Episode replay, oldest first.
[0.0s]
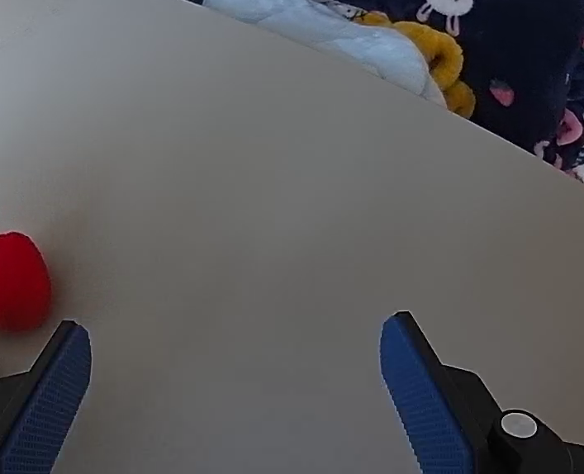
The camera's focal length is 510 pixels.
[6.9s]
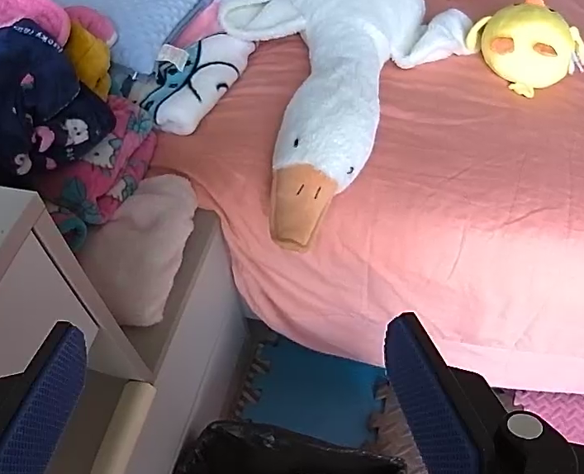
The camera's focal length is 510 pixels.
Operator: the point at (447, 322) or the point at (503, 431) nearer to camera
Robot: point at (503, 431)
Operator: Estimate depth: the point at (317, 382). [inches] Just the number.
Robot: 39.9
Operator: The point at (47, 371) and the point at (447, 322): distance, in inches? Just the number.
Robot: 30.3
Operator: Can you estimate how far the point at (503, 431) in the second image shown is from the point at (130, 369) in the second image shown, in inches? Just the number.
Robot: 21.2
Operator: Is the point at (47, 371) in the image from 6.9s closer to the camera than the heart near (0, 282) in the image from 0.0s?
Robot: Yes
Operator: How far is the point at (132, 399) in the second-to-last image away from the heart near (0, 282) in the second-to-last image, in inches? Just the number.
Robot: 2.8
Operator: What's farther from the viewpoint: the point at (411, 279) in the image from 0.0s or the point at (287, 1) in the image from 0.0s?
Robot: point at (287, 1) in the image from 0.0s
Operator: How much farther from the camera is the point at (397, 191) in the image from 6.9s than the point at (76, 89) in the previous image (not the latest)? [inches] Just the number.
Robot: 16.5
